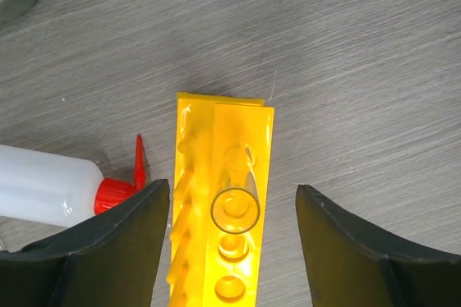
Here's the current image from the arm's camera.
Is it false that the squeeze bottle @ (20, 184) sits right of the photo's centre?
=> Yes
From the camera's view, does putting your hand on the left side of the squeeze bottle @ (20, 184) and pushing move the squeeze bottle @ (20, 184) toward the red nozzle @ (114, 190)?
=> Yes
